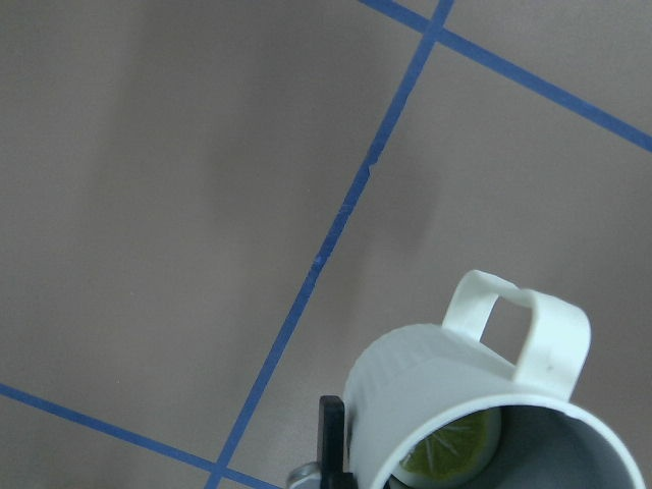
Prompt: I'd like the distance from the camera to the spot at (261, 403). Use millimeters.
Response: It's 401mm away.

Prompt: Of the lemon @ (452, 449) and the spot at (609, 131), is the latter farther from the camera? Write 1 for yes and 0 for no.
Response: 1

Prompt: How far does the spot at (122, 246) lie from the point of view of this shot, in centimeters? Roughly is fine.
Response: Maybe 36cm.

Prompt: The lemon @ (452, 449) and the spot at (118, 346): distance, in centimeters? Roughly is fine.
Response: It comes to 28cm.

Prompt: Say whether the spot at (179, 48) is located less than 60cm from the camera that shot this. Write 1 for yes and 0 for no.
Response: 1

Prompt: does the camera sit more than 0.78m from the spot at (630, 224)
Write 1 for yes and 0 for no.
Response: 0

